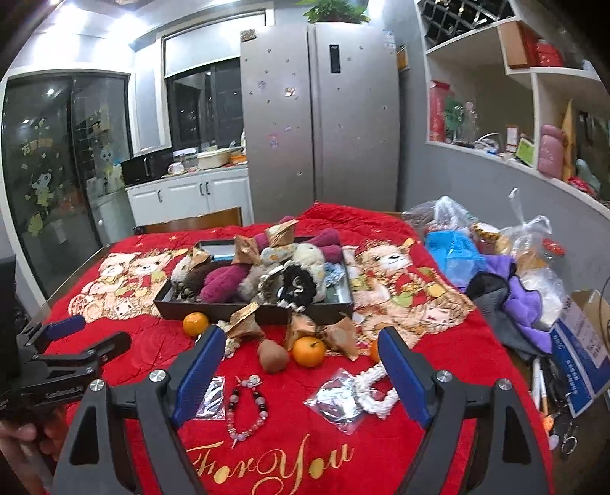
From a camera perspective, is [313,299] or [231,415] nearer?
[231,415]

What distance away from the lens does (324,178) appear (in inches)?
50.74

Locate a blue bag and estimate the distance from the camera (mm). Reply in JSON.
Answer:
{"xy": [453, 254], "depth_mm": 356}

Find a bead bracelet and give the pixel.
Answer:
(248, 404)

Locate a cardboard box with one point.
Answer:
[580,342]

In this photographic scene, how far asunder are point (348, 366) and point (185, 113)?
8.306ft

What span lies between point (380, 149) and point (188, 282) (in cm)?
125.1

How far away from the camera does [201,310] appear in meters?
0.321

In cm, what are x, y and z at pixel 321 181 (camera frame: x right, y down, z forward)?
(12.5, -47.4, 130.1)

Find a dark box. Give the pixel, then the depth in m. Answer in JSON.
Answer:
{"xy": [214, 310], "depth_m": 0.319}

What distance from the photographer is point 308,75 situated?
973 mm

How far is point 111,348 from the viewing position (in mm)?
134

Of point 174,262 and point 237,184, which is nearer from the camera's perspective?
point 174,262

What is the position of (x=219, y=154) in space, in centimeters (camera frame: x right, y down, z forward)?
(-66.2, -89.2, 169.6)

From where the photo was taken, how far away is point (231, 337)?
279 millimetres

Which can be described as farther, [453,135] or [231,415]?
[453,135]

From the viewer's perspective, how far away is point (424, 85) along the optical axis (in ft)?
2.610

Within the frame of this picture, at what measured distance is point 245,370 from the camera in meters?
0.264

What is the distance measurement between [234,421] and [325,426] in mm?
95

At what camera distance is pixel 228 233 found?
59.6cm

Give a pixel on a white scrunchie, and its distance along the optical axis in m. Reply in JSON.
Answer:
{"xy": [376, 388], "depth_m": 0.228}

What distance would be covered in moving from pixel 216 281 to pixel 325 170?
1.127 metres
